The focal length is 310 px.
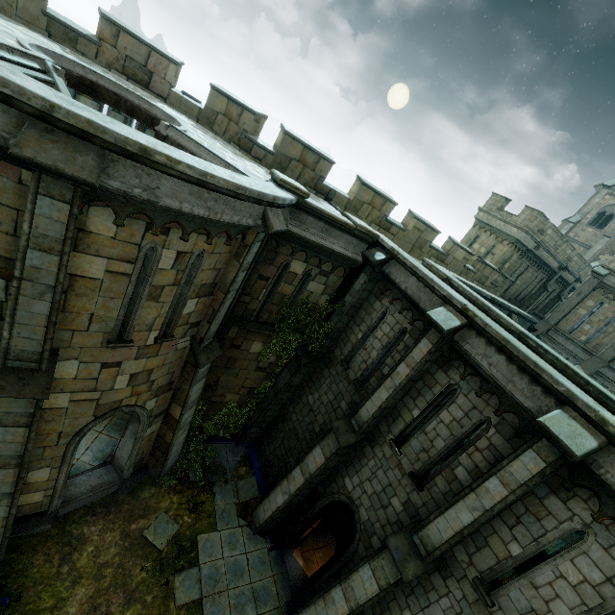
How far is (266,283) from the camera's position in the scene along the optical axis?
10.2 m

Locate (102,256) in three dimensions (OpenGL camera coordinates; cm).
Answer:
(-364, 91, -546)

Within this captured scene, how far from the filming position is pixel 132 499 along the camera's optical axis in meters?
10.1

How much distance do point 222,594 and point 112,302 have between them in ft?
30.3

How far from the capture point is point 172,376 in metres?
8.93

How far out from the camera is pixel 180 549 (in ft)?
31.1

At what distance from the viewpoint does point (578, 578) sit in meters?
5.28

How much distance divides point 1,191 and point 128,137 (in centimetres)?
207

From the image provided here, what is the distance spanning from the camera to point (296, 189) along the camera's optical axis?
26.9 feet

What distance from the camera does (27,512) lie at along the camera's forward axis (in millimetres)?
8180

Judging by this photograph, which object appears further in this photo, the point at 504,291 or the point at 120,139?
the point at 504,291

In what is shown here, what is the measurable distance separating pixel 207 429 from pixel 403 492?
8160 millimetres

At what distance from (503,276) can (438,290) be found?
54.6ft

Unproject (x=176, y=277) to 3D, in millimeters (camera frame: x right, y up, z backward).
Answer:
(-2809, 648, -6586)

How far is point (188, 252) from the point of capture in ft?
20.9

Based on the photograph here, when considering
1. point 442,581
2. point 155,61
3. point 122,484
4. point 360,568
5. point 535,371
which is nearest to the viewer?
point 535,371

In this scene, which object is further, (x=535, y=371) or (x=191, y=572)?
(x=191, y=572)

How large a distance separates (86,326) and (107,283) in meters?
1.09

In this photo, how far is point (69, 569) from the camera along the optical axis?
8125mm

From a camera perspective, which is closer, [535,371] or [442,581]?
[535,371]

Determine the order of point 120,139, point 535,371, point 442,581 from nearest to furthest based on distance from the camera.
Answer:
1. point 120,139
2. point 535,371
3. point 442,581

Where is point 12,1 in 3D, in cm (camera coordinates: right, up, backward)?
(-806, 835, -839)

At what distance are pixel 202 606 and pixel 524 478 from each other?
9.25 meters
